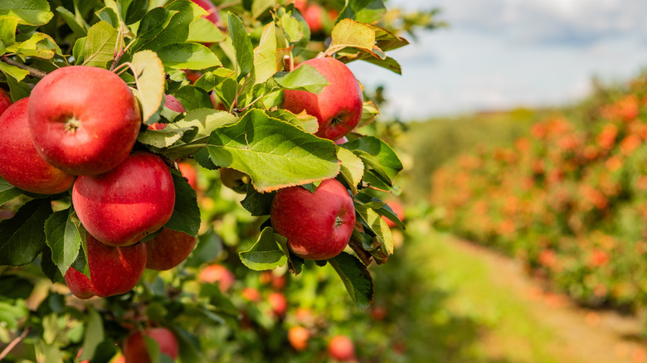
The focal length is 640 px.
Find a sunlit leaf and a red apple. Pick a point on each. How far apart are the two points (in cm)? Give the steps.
Sunlit leaf: at (272, 152), depth ≈ 44.6 cm
Red apple: at (83, 119), depth ≈ 40.6 cm
Offset in the image plane ≈ 11.8 cm
Depth offset = 44.6 - 40.6 = 4.0 cm
Straight-line distance = sqrt(offset in the image plane^2 + depth offset^2) = sqrt(11.8^2 + 4.0^2) = 12.5 cm
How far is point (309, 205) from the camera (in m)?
0.51
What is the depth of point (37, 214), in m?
0.50
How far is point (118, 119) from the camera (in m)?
0.41
